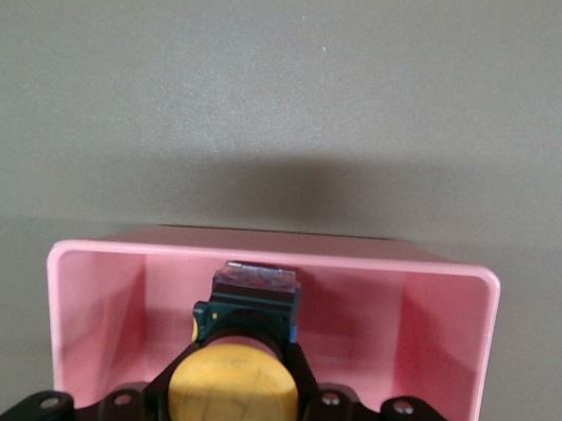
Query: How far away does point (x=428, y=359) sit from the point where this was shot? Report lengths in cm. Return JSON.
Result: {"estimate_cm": 17.5}
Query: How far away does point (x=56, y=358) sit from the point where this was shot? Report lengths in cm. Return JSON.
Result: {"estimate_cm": 13.1}
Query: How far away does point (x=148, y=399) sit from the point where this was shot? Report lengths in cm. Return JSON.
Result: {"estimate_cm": 11.3}
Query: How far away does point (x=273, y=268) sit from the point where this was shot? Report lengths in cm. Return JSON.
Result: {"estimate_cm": 18.4}
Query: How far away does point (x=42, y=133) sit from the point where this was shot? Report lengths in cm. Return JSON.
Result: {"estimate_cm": 19.4}
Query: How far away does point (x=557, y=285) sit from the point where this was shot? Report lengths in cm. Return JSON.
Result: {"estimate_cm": 20.4}
